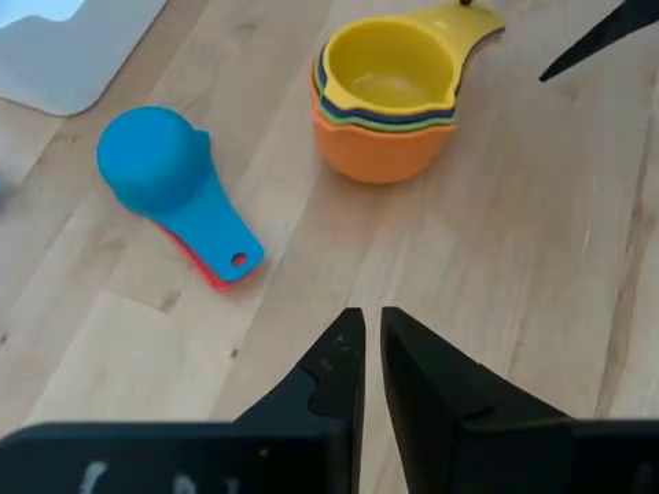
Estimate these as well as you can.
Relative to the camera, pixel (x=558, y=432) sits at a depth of 3.5 cm.
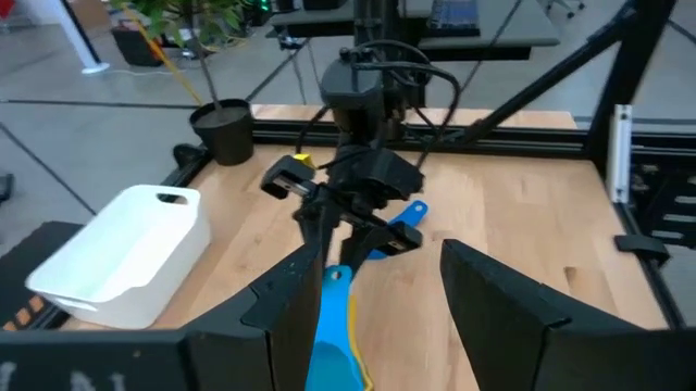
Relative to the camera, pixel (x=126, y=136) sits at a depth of 277.6 cm.
